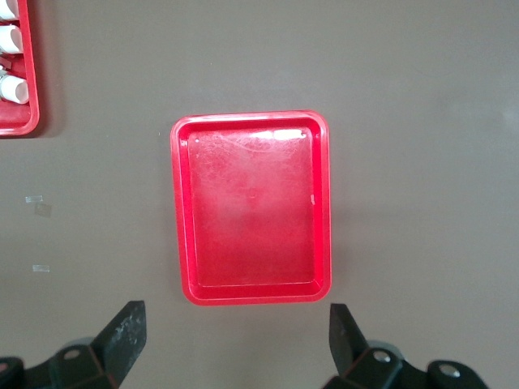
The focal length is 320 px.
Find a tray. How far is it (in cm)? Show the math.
Position in the image: (251, 172)
Endpoints: (248, 113), (255, 303)
Apparent span = √((255 − 248)² + (303 − 113)²) = 190 px
Physical span ≈ 33.3 cm
Distance = focal length × physical span ÷ apparent span = 320 × 33.3 ÷ 190 = 56.1 cm
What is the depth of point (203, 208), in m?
0.567
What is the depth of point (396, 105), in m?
0.544
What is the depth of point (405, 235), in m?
0.572
